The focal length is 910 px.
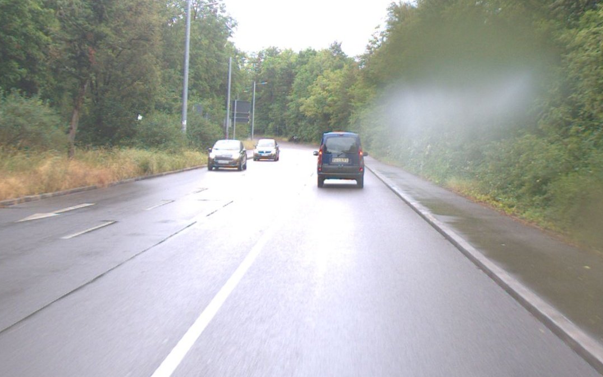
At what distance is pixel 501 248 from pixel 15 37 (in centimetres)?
3059

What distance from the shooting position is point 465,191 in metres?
26.8

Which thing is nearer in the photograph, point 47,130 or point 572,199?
point 572,199

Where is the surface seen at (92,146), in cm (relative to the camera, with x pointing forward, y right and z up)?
(3364, -758, 148)

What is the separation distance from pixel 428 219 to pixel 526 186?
238 centimetres

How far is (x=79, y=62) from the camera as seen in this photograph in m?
30.3

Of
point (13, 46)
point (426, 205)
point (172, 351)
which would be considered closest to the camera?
point (172, 351)

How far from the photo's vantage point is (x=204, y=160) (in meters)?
50.4

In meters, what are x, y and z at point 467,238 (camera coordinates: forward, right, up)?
(13.77, 2.54, -0.73)

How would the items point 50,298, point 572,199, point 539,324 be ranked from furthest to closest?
point 572,199, point 50,298, point 539,324

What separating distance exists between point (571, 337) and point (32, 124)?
66.3 feet

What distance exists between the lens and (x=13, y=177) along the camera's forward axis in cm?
2262

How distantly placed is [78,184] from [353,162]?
9067mm

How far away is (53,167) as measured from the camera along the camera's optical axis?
28.2 m

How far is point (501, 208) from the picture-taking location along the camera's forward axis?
20462 mm

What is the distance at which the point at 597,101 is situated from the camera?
613 inches

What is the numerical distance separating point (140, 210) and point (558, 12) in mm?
10082

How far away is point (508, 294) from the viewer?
9468 mm

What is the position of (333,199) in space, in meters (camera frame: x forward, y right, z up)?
(24.52, 0.88, -0.29)

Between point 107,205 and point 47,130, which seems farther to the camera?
point 47,130

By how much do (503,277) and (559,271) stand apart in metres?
0.82

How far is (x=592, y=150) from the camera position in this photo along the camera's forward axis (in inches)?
629

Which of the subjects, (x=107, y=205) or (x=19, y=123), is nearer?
(x=107, y=205)
